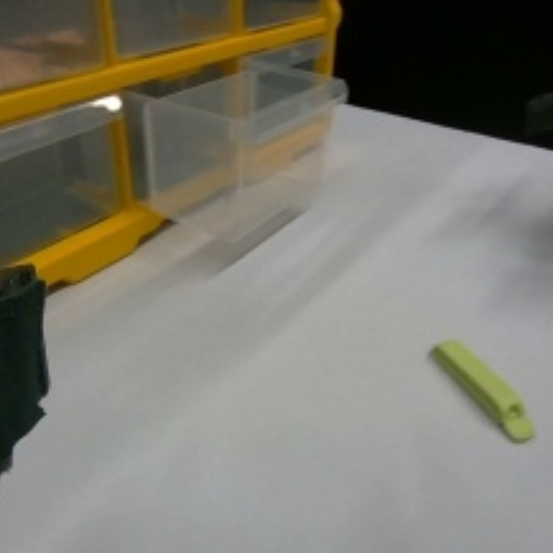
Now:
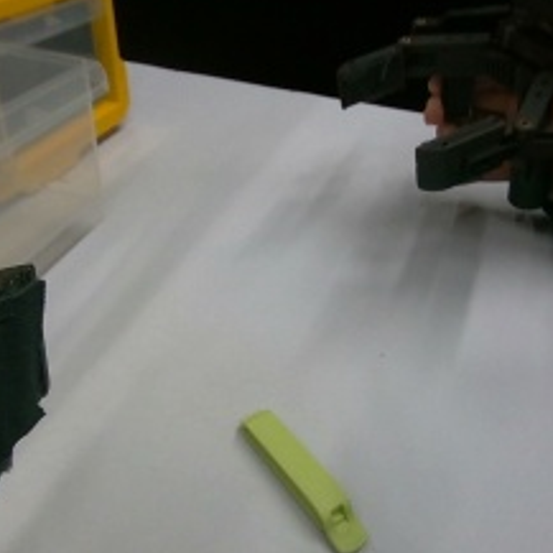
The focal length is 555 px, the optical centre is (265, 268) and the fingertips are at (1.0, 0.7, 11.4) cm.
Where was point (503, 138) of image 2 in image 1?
out of view
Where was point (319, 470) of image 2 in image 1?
[498, 381]
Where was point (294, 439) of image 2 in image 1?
[478, 358]
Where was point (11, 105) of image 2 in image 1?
[290, 100]
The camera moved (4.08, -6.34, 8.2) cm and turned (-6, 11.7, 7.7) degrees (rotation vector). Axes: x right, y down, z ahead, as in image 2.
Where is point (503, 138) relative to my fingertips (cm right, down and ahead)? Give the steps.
Match in image 1: out of view, so can't triangulate
Estimated depth ≈ 23.9 cm
Right of the camera = (x − centre x) × depth / focal length = (503 − 265) × 23.9 / 555 = 10.2 cm
Down from the camera = (y − centre y) × depth / focal length = (138 − 268) × 23.9 / 555 = -5.6 cm
Offset = (right, down, depth) − fingertips = (10.2, -5.6, 23.9) − (1.0, 0.7, 11.4) = (9.2, -6.3, 12.5) cm
Between the fingers? no
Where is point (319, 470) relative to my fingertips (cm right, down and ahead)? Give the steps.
Match in image 1: (498, 381)
Lens distortion: small
Corrected for the turn = (498, 381) rotated by (6, -11.7, -7.7) degrees = (380, 294)
Disparity in y = 294 − 470 = -176 px
Pixels from centre = 294 − 268 = 26 px
Depth = (focal length × move down − pixels from centre × move ahead) / disparity = (555 × (-6.34) − 26 × 8.2) / (-176) = (-3518.7 − 213.2) / (-176) = -3731.9 / (-176) = 21.2 cm
Right of the camera = (x − centre x) × depth / focal length = (319 − 265) × 21.2 / 555 = 2.1 cm
Down from the camera = (y − centre y) × depth / focal length = (470 − 268) × 21.2 / 555 = 7.7 cm
Offset = (right, down, depth) − fingertips = (2.1, 7.7, 21.2) − (1.0, 0.7, 11.4) = (1.1, 7.0, 9.8) cm
Between the fingers? no
